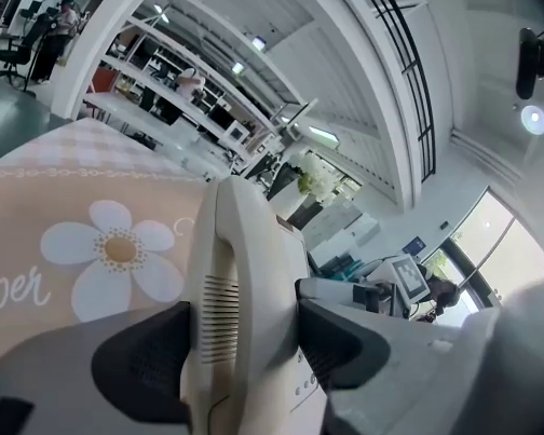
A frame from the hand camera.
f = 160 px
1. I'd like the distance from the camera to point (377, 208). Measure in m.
3.362
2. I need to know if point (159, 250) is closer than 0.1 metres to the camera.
No.
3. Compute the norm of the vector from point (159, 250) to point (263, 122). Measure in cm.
164.1
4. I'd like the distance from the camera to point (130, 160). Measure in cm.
25.6
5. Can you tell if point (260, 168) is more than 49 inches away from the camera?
Yes.
